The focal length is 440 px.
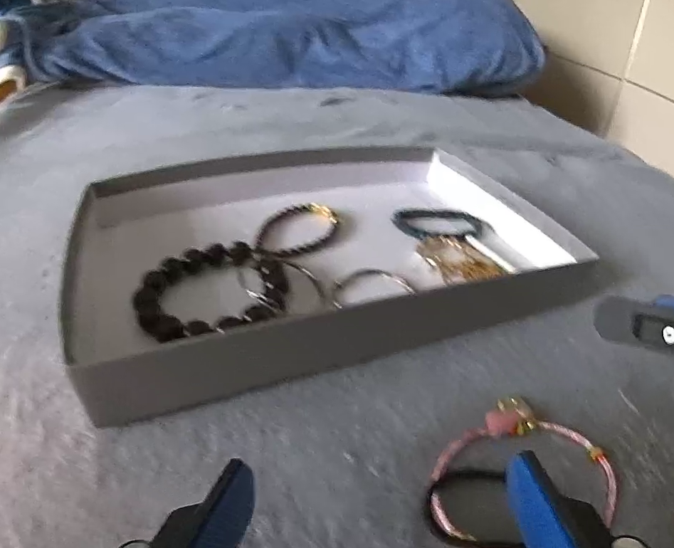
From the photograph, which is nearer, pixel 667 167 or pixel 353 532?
pixel 353 532

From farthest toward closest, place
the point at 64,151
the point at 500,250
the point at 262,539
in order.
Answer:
the point at 64,151
the point at 500,250
the point at 262,539

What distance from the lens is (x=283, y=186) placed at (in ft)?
1.103

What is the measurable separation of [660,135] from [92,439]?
1647mm

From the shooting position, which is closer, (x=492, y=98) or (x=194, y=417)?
(x=194, y=417)

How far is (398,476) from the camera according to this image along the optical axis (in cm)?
14.7

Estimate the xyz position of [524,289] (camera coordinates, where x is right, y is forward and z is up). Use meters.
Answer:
(0.099, 0.218, -0.006)

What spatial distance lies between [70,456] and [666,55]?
1.726 metres

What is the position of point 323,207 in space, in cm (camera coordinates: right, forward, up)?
(-1.0, 31.2, 4.8)

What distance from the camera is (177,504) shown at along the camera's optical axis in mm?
130

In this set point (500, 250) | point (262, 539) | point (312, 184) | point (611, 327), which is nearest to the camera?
point (262, 539)

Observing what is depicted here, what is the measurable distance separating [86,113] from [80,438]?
0.659 metres

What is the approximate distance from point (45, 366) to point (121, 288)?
0.215 ft

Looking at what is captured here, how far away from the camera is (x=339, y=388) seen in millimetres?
182

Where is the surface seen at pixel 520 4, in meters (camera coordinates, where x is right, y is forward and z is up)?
(0.820, 1.705, 1.356)

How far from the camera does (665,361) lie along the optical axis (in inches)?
8.47

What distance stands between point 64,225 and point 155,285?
14.7cm

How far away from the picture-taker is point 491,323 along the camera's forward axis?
8.85 inches

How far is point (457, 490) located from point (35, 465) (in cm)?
16.7

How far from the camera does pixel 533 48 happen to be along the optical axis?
3.206 feet

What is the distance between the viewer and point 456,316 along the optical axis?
0.205 m

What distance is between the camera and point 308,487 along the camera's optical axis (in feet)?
0.462

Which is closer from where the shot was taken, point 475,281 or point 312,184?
point 475,281
